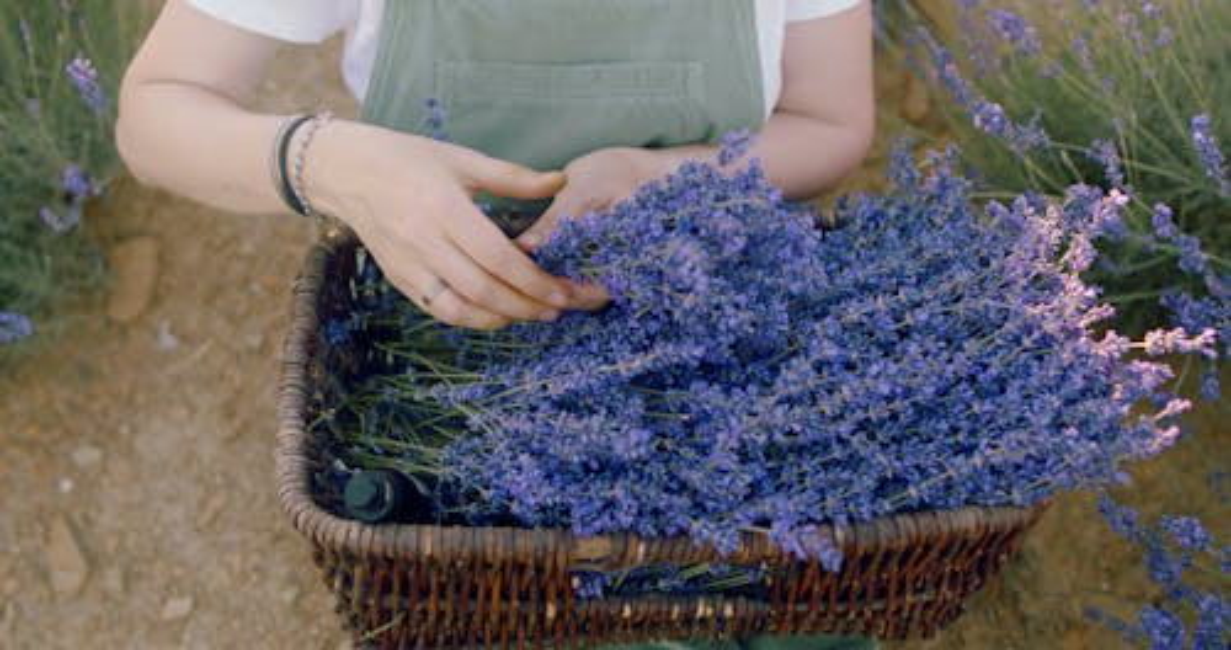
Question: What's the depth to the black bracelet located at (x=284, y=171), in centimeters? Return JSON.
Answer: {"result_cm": 107.9}

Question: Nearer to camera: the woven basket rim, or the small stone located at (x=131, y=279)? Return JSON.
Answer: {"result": "woven basket rim"}

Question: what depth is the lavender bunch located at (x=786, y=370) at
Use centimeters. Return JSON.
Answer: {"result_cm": 100.4}

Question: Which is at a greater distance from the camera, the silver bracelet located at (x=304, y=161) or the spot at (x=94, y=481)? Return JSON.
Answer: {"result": "spot at (x=94, y=481)"}

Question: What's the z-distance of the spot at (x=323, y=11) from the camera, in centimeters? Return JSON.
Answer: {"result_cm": 117.0}

